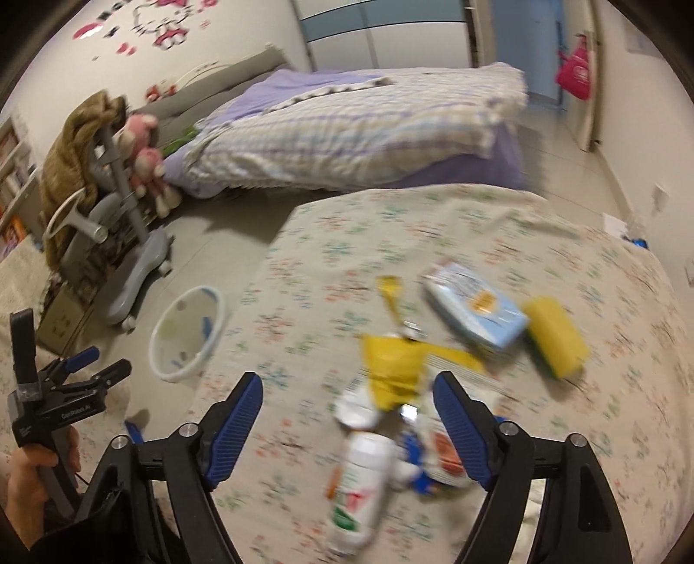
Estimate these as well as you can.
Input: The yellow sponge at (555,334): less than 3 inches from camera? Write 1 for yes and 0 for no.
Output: 0
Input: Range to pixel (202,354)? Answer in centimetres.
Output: 33.3 centimetres.
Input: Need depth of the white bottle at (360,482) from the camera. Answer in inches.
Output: 6.3 inches.
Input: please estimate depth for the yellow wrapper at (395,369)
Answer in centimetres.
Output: 21.7 centimetres.
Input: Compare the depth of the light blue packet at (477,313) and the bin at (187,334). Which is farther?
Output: The bin.
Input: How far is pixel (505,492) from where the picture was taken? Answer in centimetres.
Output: 4.7 centimetres.
